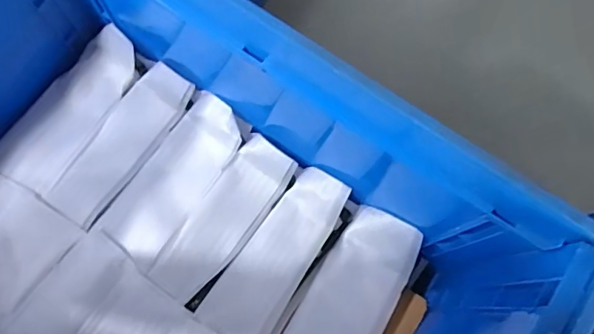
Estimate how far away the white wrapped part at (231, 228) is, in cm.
58.4
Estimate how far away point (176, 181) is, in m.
0.579
